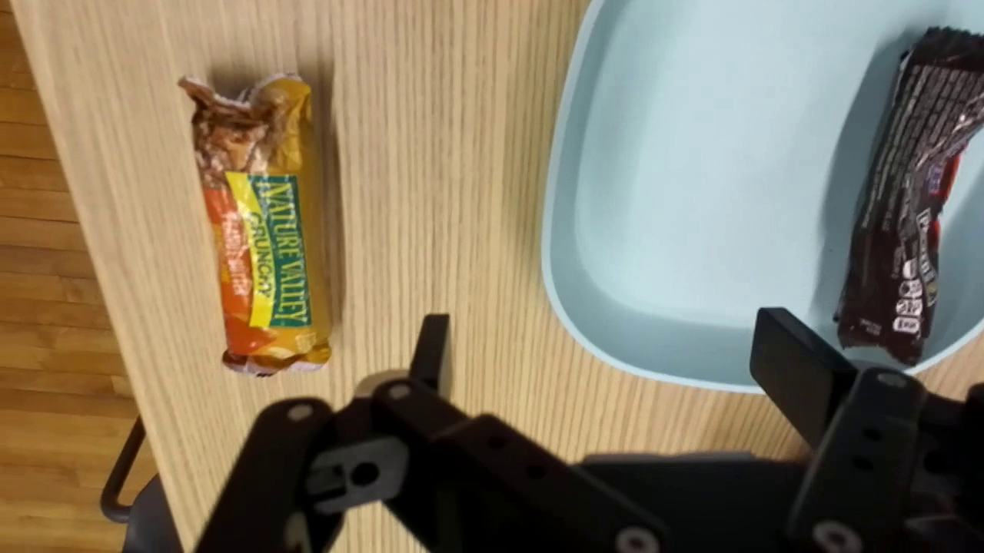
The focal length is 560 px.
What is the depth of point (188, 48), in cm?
20.5
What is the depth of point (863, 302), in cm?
22.4
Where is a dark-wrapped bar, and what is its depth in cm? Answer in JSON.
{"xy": [899, 215], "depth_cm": 19.9}
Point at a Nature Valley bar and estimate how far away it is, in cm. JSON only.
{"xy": [261, 246], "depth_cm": 21.2}
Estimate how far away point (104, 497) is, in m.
0.782
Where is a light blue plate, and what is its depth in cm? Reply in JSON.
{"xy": [692, 193], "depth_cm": 22.8}
